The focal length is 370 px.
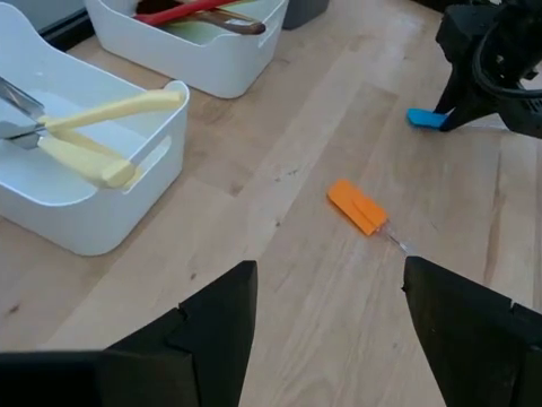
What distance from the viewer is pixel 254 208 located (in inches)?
12.85

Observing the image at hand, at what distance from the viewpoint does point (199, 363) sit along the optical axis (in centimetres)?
6.2

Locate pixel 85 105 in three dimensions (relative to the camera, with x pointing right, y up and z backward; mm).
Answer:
(-173, 91, -352)

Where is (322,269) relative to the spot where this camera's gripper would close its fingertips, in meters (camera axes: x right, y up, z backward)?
(0.026, -0.034, -0.192)

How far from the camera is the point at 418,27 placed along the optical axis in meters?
0.566

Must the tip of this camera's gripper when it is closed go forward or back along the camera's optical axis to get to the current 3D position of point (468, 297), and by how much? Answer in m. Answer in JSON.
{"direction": "back", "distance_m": 0.035}

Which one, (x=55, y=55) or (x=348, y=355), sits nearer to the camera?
(x=348, y=355)

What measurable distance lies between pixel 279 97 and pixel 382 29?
0.811 feet

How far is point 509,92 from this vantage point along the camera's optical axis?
0.315 metres

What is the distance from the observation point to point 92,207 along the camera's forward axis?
22.9cm

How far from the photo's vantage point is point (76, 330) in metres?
0.250

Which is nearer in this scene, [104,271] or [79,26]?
[104,271]

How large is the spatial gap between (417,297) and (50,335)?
245 mm

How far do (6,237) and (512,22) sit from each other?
45.1 centimetres

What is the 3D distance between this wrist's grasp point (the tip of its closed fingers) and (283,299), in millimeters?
181

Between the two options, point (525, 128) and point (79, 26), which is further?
point (79, 26)

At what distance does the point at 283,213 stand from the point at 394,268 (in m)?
0.108

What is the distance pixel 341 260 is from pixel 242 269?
0.729 ft

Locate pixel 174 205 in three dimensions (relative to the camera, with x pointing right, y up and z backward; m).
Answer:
(-0.082, -0.002, -0.317)

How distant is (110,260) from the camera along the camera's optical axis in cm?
28.1

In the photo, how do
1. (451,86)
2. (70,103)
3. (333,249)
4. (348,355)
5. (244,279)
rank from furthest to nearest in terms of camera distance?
(451,86), (70,103), (333,249), (348,355), (244,279)

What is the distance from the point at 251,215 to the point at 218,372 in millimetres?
250

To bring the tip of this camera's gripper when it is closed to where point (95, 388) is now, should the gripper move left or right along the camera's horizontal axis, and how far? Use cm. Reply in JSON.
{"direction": "left", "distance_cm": 3.5}

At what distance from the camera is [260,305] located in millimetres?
276

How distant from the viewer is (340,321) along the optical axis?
27.6cm

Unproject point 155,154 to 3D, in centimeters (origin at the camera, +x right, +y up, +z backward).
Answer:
(-8.6, 3.6, -27.8)

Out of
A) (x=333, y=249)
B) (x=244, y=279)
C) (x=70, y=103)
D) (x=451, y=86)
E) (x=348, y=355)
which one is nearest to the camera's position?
(x=244, y=279)
